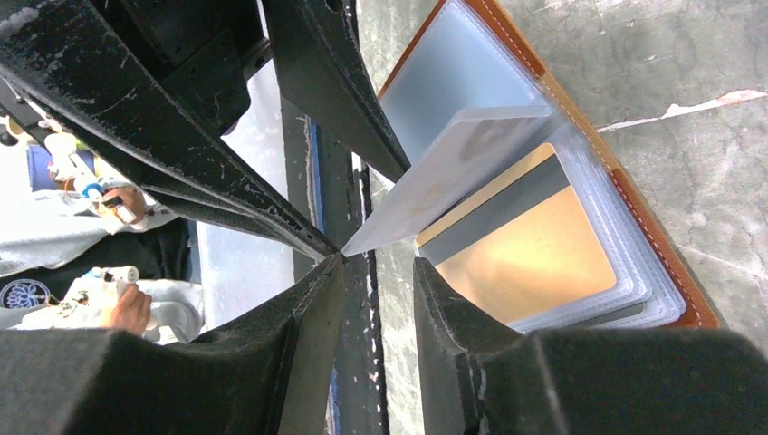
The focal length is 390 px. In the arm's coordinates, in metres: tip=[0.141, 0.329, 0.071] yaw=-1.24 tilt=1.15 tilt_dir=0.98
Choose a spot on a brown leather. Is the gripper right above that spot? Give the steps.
Brown leather: pixel (699, 317)
Where the gripper would land: (458, 254)
Offset right in the picture ~ 0.086 m
Offset up in the picture ~ -0.009 m
Picture right, in the arm's axes = (cos(yaw), sin(yaw)) = (cos(-1.24), sin(-1.24)) = (0.325, -0.946)
Picture up, in the arm's axes = (-sin(yaw), cos(yaw)) = (0.946, 0.325)
Move = offset right * picture right + offset up * picture up = 0.086 * (0.325, -0.946) + (-0.009) * (0.946, 0.325) = (0.019, -0.084) m
Target = tip + move = (0.141, 0.329) + (0.019, -0.084) = (0.160, 0.245) m
Distance to move = sqrt(0.019**2 + (-0.084)**2) = 0.086 m
Lined up (within 0.02 m)? 0.086 >= 0.02, so no
